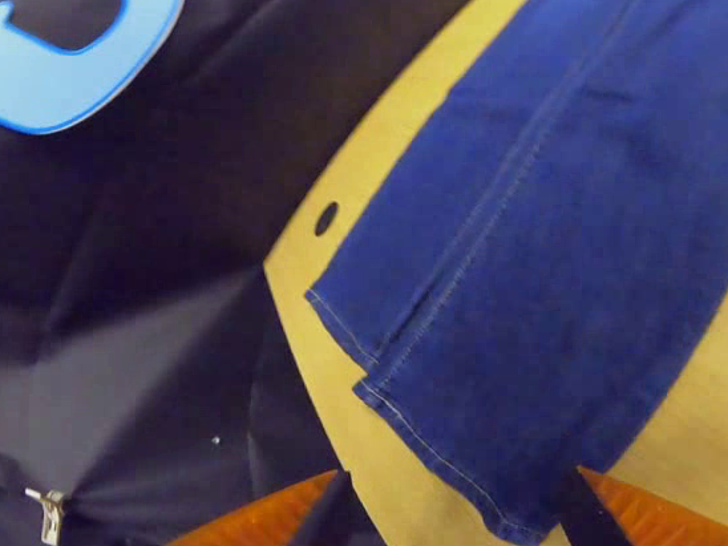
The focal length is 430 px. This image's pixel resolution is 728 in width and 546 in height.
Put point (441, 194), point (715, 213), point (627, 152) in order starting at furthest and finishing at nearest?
point (441, 194), point (627, 152), point (715, 213)

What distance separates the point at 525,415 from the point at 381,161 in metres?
0.41

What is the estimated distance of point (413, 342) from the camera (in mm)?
305

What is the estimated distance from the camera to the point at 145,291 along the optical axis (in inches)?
23.71

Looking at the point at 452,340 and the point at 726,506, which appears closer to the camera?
the point at 726,506

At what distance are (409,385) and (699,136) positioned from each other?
273 millimetres

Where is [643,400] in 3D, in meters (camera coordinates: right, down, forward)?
(0.132, 0.071, 0.163)

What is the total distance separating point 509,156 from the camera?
0.32 m

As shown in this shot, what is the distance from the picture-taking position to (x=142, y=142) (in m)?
0.49

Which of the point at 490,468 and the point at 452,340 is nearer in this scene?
the point at 490,468

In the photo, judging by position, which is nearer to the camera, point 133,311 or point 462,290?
point 462,290

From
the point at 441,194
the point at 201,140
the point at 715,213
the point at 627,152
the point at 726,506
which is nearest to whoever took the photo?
the point at 726,506

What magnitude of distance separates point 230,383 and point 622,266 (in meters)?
0.58

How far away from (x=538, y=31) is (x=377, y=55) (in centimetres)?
31.0

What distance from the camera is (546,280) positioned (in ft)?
0.79

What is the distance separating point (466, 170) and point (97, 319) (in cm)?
54.7

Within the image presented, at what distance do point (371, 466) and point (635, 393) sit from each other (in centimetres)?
20.4

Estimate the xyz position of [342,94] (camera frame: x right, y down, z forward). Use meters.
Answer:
(-0.047, -0.323, 0.631)

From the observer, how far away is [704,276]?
0.16m

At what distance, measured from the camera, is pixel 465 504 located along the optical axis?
21.4 centimetres

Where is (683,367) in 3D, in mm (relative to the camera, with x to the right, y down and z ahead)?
(148, 51, 154)

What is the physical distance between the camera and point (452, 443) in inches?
9.51

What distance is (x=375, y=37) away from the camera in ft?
1.96
